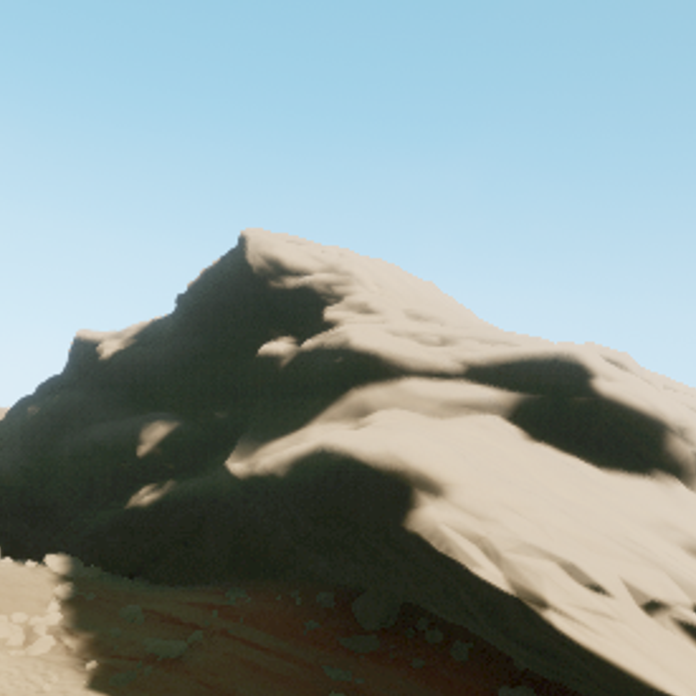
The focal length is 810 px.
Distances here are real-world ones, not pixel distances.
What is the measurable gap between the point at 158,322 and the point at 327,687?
104 ft

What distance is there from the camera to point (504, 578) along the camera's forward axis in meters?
20.2

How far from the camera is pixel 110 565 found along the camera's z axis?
3105 cm

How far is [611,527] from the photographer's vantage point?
2379cm

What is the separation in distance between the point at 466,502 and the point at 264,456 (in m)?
7.92

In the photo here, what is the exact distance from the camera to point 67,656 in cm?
2147

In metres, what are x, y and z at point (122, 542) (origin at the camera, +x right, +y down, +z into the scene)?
(-8.85, 7.59, 30.43)

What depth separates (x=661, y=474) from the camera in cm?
2869

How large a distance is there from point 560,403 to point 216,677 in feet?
52.5

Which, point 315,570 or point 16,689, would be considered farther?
point 315,570

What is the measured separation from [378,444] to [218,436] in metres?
11.2

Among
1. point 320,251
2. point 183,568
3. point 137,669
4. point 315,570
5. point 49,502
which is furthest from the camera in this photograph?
point 320,251

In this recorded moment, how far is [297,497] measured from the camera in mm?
25579

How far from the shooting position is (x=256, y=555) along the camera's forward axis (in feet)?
88.9

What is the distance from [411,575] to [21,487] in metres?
20.6

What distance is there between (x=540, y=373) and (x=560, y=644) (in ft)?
47.4

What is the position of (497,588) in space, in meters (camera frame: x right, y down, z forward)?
(3.21, 5.57, 20.02)

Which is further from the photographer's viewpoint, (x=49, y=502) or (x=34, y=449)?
(x=34, y=449)

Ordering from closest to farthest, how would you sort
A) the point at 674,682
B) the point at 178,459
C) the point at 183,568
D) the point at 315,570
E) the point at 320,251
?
the point at 674,682 → the point at 315,570 → the point at 183,568 → the point at 178,459 → the point at 320,251

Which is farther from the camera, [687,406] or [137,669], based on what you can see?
[687,406]

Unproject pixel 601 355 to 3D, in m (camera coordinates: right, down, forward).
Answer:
(9.23, 0.27, 34.02)

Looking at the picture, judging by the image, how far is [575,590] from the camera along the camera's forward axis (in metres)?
20.2

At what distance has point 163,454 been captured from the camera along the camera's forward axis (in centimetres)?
3245
